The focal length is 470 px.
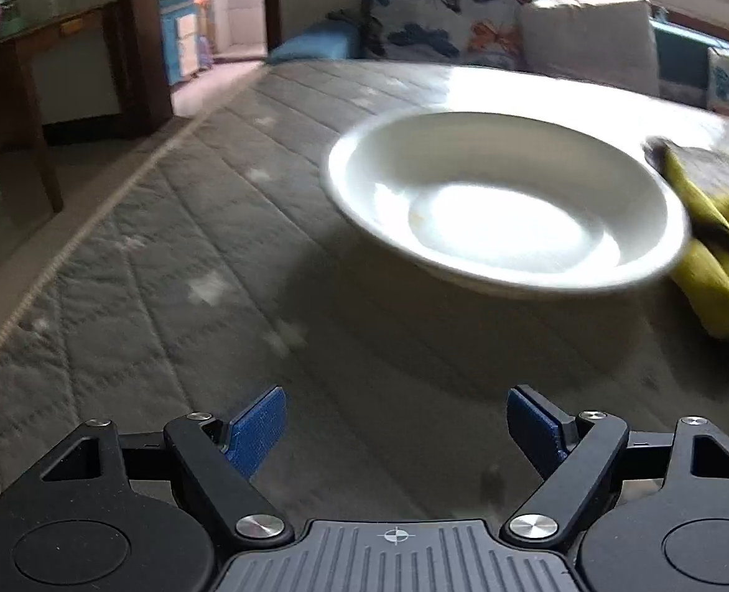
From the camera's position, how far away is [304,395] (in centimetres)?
19.4

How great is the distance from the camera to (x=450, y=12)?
1442mm

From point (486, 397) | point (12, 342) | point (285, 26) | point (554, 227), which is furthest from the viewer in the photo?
point (285, 26)

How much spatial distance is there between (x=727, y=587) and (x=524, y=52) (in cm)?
185.2

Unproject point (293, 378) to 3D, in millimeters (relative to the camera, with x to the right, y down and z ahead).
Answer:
(-32, 36, 201)

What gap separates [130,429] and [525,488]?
16.4cm

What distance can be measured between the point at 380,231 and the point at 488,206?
119 mm

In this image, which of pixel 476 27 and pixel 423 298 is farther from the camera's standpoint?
pixel 476 27

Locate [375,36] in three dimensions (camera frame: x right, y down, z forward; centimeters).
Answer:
(2.8, -96.2, 153.8)

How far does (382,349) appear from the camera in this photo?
21.3 cm

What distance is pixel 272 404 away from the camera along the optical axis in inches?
5.05

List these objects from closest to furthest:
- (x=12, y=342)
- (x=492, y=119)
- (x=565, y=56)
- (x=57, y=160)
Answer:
(x=12, y=342), (x=492, y=119), (x=565, y=56), (x=57, y=160)

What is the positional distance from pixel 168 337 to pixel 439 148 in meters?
0.233

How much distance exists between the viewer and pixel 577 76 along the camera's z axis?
148.6 cm

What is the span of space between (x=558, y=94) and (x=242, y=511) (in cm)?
60.7

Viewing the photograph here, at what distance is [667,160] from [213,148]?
373 mm

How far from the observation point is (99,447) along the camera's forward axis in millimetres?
82

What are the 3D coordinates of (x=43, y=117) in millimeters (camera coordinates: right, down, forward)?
(-1914, -1019, 2105)

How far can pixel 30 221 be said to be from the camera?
1.603 metres

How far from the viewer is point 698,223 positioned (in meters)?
0.225

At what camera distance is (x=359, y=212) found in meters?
0.224

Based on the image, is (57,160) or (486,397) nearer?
(486,397)

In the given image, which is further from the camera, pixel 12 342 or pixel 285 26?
pixel 285 26
